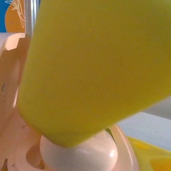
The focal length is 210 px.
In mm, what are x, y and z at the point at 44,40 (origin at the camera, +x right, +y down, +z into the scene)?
(-7, -8, 35)

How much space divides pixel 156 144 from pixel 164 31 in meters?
0.545

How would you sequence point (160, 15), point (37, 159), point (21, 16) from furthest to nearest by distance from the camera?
point (21, 16) > point (37, 159) > point (160, 15)

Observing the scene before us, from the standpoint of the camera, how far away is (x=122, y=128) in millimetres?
584

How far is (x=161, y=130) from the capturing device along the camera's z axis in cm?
58.5

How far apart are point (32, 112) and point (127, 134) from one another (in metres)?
0.545

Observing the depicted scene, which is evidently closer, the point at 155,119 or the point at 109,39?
the point at 109,39

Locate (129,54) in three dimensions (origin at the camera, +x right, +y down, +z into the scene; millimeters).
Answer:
(7, -5, 33)

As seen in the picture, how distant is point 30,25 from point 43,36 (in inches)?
32.49

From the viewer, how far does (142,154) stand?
7.3 cm

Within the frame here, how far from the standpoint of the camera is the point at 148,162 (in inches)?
2.72

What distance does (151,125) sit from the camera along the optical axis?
0.603 metres

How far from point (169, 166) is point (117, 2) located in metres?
0.061

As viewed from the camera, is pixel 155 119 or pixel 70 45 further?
pixel 155 119

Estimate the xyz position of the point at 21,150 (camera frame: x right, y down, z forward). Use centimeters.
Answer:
(-2.0, 2.0, 6.5)

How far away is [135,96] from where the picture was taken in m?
0.035

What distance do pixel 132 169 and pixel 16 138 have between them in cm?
4.0

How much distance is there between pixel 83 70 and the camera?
0.117 ft

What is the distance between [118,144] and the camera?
74 millimetres

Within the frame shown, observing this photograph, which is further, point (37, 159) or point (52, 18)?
point (37, 159)

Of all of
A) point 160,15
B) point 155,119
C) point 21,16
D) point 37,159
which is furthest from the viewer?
point 21,16

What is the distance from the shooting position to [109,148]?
2.62 inches
